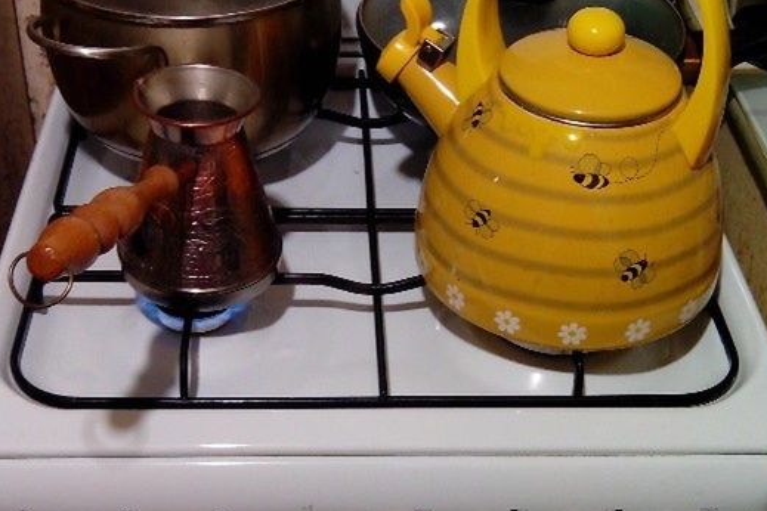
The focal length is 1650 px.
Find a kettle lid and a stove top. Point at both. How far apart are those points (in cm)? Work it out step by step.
Kettle lid: at (590, 73), depth ≈ 95.9 cm
Stove top: at (336, 333), depth ≈ 104.6 cm
Difference in the image plane ≈ 22.0 cm
Depth difference = 104.6 − 95.9 = 8.7 cm
Distance = √(difference in the image plane² + depth difference²) = √(22.0² + 8.7²) = 23.7 cm
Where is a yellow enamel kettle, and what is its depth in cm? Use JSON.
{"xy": [568, 155], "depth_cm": 94.0}
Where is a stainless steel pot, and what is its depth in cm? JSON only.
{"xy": [192, 6], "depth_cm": 105.3}
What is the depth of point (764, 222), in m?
1.199
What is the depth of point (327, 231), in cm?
112.8
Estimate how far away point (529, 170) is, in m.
0.946
